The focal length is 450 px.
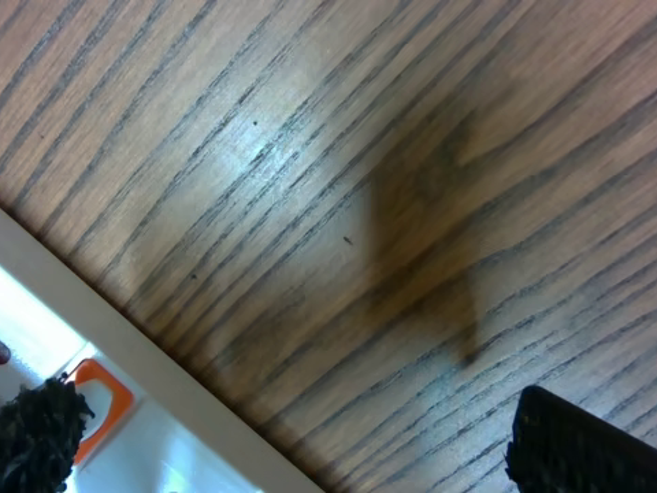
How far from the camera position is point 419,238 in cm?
10.8

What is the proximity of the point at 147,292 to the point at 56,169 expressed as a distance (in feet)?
0.13

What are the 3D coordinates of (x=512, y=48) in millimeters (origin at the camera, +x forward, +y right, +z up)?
(98, 40, 43)

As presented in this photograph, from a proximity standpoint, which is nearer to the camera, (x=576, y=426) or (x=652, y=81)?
(x=576, y=426)

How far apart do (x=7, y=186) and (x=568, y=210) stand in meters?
0.14

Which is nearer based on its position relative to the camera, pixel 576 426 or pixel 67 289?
pixel 576 426

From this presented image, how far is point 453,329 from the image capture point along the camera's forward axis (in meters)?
0.11

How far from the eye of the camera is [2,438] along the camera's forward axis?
0.07m

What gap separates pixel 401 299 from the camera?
0.366 ft

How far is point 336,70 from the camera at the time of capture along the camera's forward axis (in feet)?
0.33

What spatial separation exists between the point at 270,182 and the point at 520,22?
65mm

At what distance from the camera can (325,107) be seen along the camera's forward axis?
0.336ft

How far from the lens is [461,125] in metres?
0.10

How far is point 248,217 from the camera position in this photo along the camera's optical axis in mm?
109

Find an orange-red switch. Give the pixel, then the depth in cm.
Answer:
[103,392], 9.8 cm

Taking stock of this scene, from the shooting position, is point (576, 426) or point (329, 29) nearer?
point (576, 426)

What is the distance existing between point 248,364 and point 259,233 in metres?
0.04

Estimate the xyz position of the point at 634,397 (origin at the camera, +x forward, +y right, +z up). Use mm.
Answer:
(113, 75, -37)
